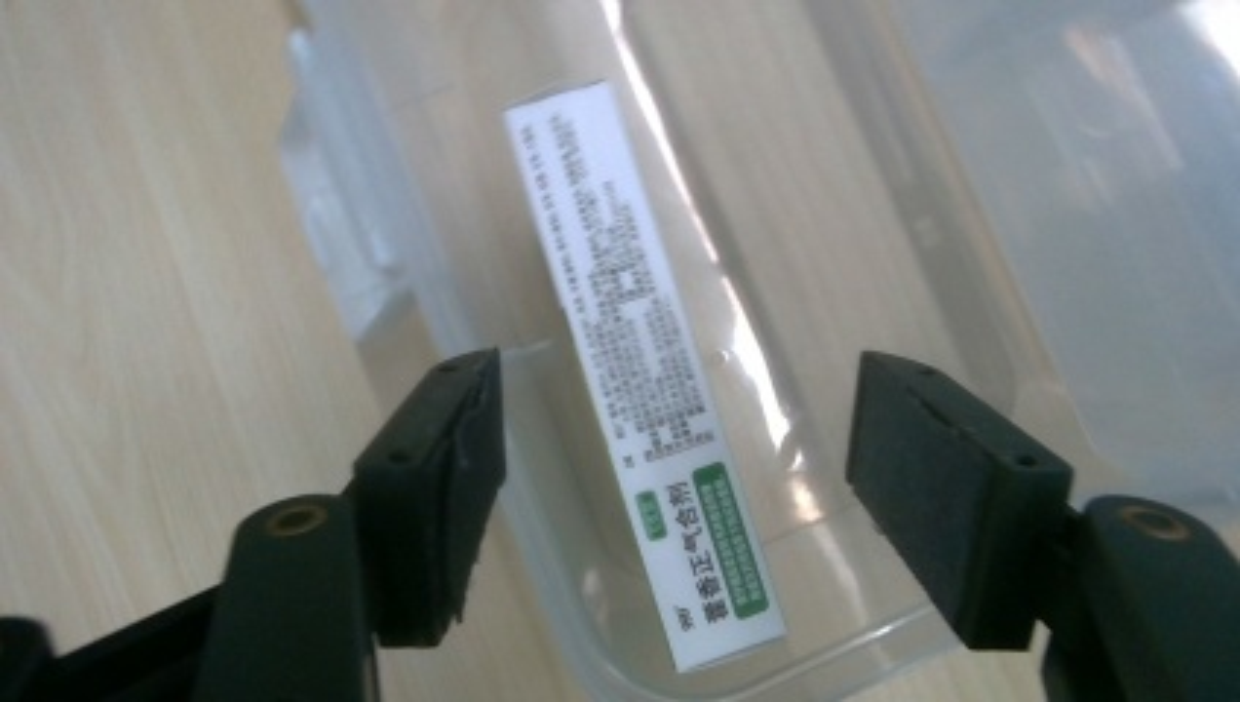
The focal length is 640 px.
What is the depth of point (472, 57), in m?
0.25
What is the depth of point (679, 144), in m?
0.25
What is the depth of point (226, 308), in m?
0.25
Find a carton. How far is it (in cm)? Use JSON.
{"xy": [644, 381], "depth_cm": 15.1}
